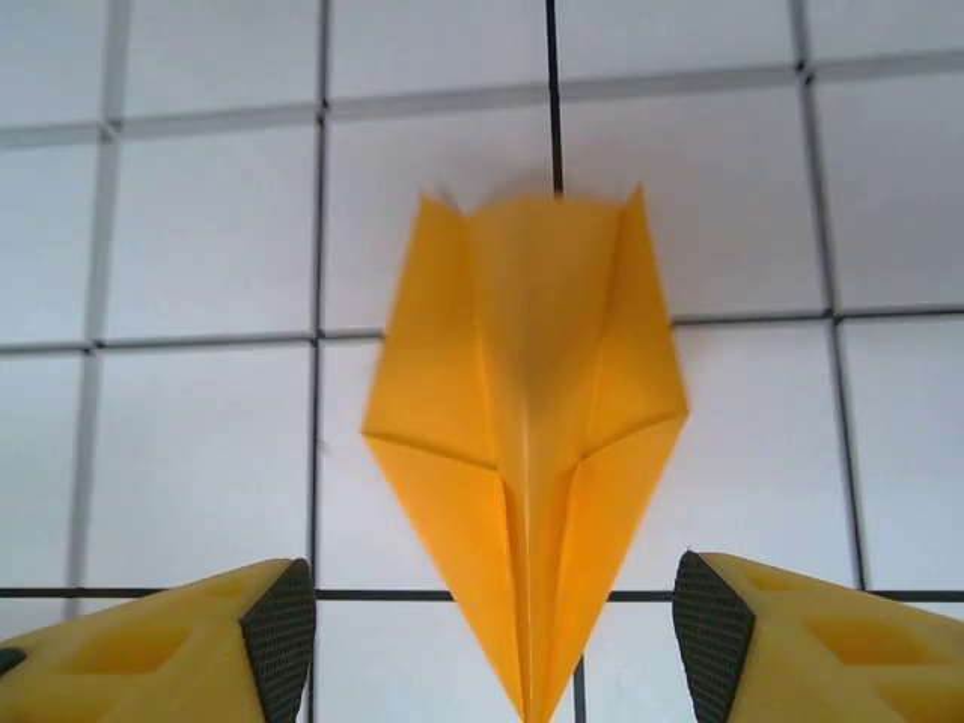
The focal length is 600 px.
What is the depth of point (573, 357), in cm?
21.4
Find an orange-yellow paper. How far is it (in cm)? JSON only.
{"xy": [527, 410], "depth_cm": 20.9}
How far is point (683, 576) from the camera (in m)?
0.09
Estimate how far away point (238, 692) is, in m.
0.07
